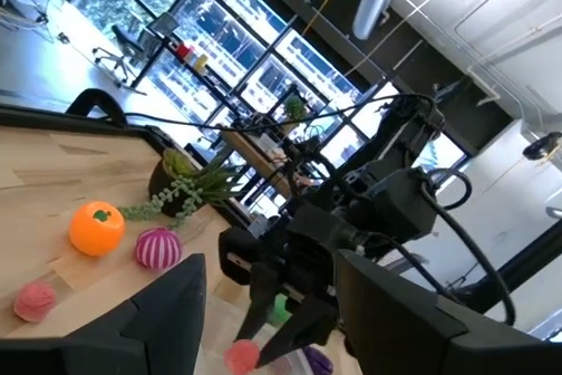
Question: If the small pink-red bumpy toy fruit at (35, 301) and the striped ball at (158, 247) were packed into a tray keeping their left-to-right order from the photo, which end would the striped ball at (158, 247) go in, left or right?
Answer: right

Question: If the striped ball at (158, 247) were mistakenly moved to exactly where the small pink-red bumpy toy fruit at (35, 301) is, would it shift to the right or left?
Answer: left

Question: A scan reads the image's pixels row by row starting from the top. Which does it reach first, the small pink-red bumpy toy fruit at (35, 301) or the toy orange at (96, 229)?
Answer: the toy orange

